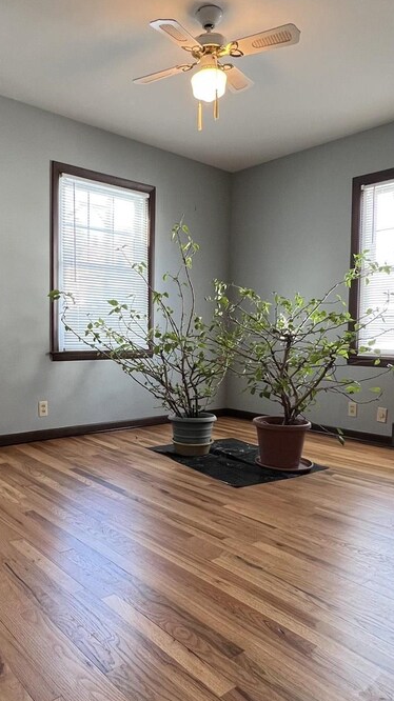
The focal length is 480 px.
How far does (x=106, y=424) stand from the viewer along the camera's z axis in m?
4.12

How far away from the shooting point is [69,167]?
12.5ft

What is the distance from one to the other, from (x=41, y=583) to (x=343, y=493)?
5.73 ft

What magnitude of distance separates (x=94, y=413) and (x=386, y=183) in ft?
9.99

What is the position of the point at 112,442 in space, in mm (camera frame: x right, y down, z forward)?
(-690, 738, 3710)

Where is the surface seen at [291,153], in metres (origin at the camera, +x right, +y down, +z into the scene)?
(0.86, -1.86, 4.70)

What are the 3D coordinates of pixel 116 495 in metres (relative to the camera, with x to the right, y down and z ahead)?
(-0.44, 0.77, 2.46)

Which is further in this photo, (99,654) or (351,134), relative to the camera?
(351,134)

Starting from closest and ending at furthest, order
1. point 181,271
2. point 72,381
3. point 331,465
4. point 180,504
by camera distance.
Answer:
point 180,504 → point 331,465 → point 72,381 → point 181,271

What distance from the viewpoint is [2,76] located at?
312 cm

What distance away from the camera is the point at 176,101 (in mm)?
3549

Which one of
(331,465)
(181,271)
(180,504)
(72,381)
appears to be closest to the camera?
(180,504)

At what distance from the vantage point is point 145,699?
107 cm

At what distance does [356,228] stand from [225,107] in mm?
1489

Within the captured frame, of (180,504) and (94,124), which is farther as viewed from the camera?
(94,124)

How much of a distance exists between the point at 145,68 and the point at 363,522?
2.95m

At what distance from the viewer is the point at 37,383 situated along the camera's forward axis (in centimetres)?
364

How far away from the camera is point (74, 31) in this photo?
8.70ft

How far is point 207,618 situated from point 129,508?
37.3 inches

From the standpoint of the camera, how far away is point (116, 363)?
4.16m

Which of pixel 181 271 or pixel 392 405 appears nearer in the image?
pixel 392 405

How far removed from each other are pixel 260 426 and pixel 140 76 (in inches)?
96.8

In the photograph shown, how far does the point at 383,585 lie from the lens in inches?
65.7
